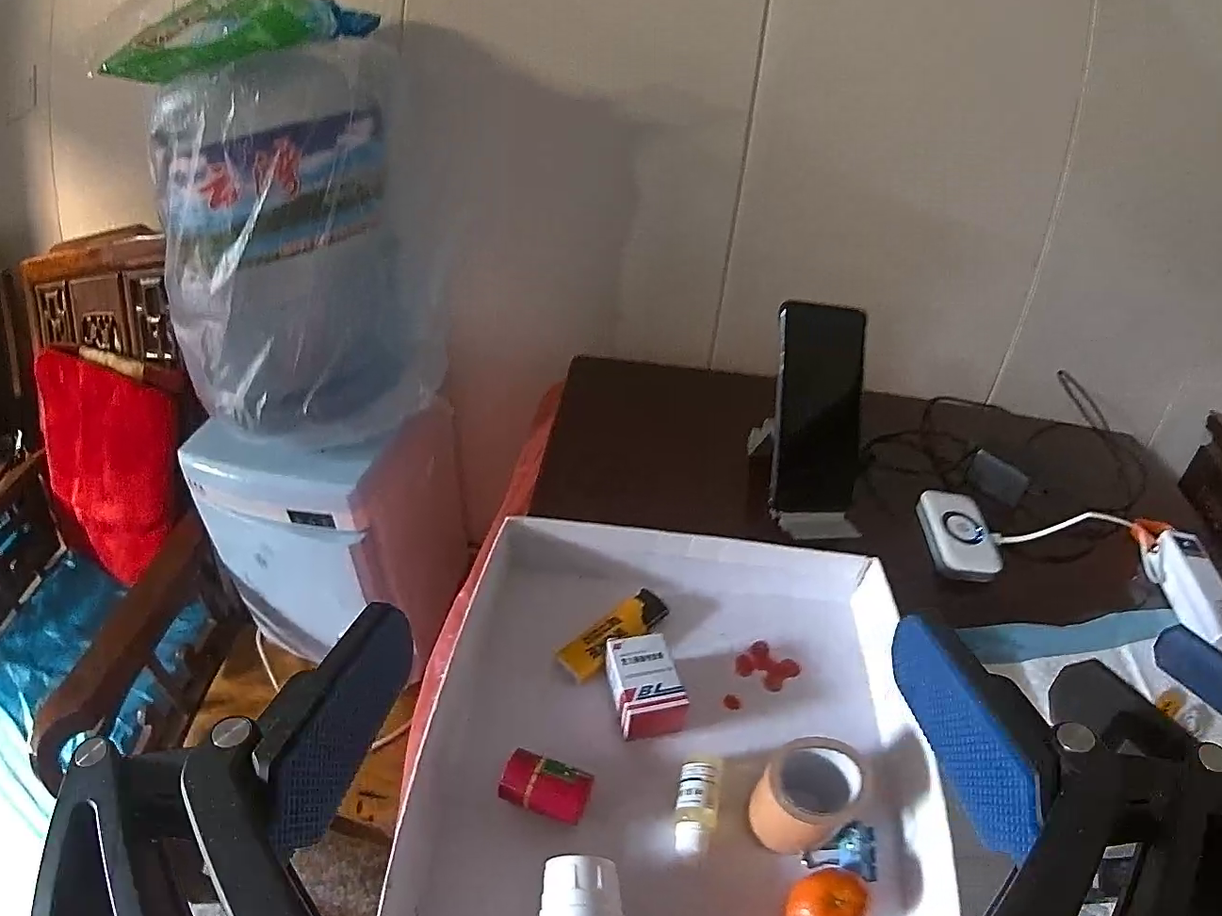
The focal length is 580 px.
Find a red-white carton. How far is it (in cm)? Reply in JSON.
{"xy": [647, 685], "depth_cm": 28.3}
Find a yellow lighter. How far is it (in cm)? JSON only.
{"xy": [612, 626], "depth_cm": 33.6}
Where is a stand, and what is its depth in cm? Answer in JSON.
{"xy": [819, 526], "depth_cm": 43.2}
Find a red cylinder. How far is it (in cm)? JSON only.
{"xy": [546, 786], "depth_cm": 23.5}
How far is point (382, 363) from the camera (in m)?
0.520
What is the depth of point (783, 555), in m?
0.370
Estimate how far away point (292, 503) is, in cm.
49.0
